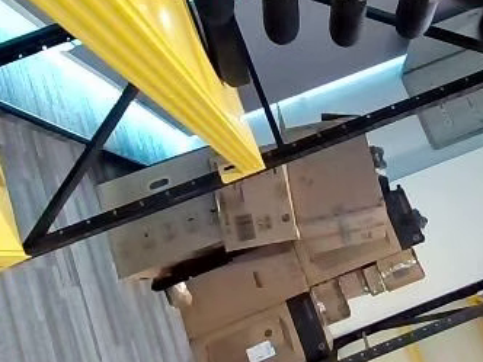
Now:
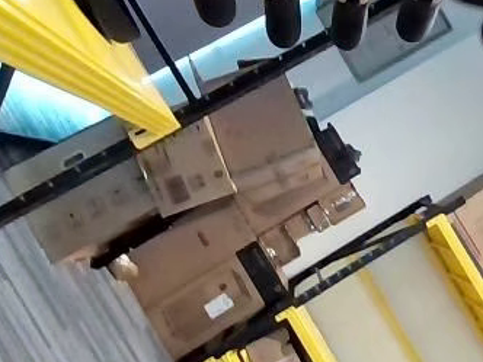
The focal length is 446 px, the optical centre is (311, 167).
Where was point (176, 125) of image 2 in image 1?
[262, 166]
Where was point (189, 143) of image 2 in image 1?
[264, 184]
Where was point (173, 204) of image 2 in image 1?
[239, 240]
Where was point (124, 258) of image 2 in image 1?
[182, 285]
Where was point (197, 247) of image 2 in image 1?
[250, 288]
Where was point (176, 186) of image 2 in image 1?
[245, 224]
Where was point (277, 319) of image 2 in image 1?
out of view
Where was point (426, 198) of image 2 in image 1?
out of view
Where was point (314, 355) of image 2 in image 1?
out of view
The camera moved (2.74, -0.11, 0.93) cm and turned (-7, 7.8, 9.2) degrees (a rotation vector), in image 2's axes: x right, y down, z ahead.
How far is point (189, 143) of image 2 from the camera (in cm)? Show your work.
Same point in image 1: (264, 184)
Lens distortion: small
Corrected for the turn = (264, 184) rotated by (7, -7.8, -9.2) degrees = (200, 142)
Disparity in x = 200 − 189 = 11 px
Pixels from centre = 200 − 311 = -111 px
Depth = (focal length × move right − pixels from centre × move ahead) ÷ disparity = (446 × 2.74 − (-111) × 0.93) ÷ 11 = (1222.04 − (-103.23)) ÷ 11 = 1325.27 ÷ 11 = 120.5 cm
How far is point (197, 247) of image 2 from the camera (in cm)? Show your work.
Same point in image 1: (250, 288)
Lens distortion: small
Corrected for the turn = (250, 288) rotated by (7, -7.8, -9.2) degrees = (205, 246)
Disparity in x = 205 − 197 = 8 px, too small to triangulate
Depth ≈ 150.1 cm
